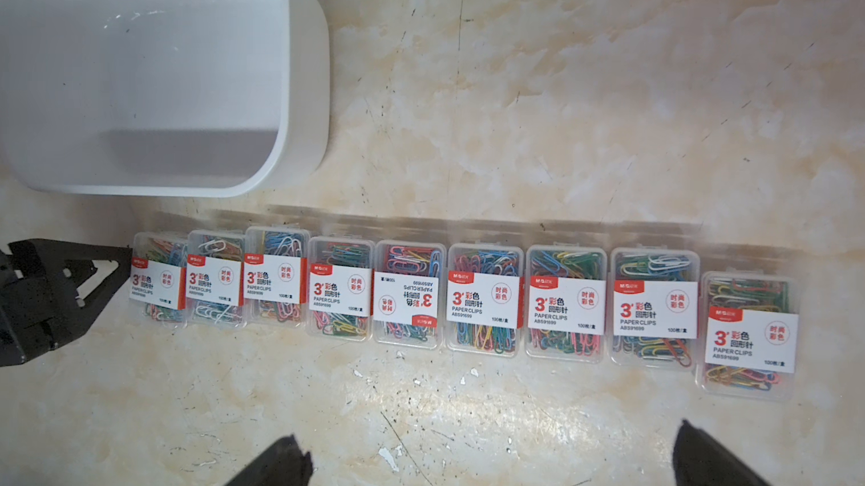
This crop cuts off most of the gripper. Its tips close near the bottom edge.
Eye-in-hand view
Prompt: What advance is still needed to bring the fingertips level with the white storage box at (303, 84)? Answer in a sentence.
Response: The along-axis distance from the fingertips to the white storage box at (303, 84) works out to 209 millimetres.

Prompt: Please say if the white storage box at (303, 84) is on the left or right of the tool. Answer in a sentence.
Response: The white storage box at (303, 84) is positioned to the gripper's left.

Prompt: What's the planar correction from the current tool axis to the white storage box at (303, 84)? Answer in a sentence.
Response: Move the gripper 127 millimetres to the left and 59 millimetres up.

